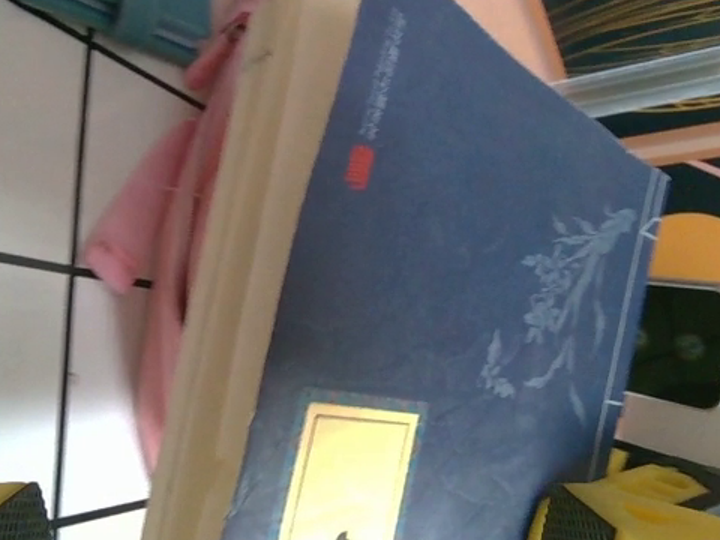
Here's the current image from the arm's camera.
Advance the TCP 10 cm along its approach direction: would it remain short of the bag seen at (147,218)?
Yes
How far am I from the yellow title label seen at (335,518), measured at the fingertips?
About 1.6 cm from the yellow title label seen at (335,518).
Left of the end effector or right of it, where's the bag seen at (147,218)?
Should be left.
